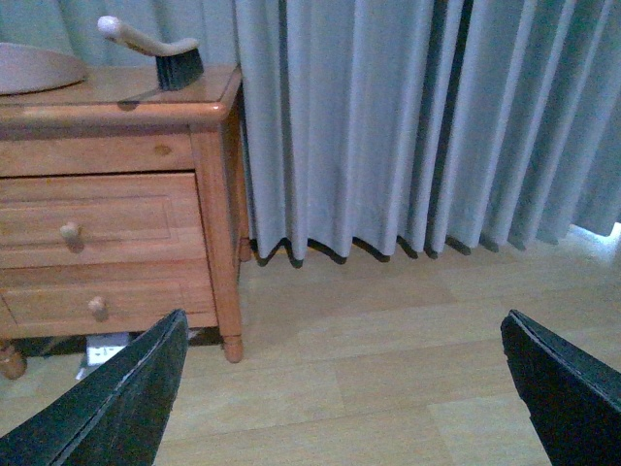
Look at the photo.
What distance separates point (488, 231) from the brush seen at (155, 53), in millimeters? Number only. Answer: 890
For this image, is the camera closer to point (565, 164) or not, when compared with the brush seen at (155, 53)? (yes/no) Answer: no
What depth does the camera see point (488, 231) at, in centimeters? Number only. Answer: 103.8
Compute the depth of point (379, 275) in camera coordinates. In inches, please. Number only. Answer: 41.5
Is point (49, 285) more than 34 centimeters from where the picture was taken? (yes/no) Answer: yes
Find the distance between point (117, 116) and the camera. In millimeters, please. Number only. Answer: 486
